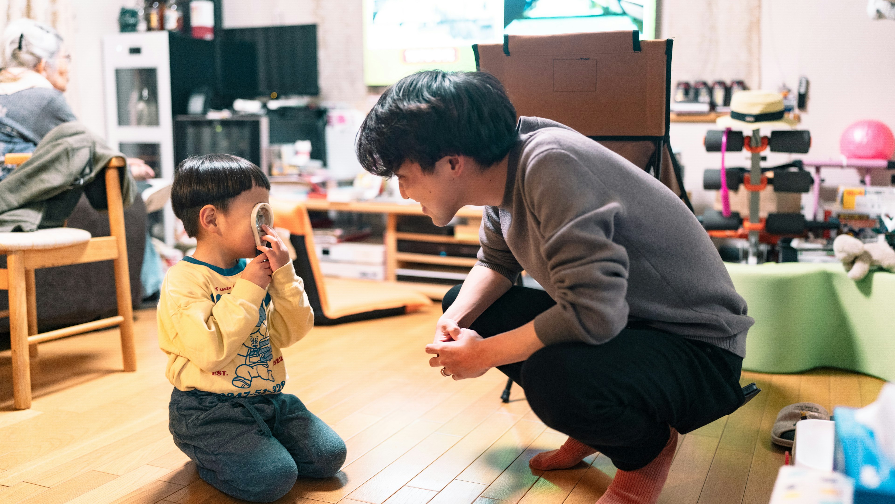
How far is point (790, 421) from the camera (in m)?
1.586
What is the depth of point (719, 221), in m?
2.656
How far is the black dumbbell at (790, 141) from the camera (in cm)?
230.1
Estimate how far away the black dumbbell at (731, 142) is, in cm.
244.9
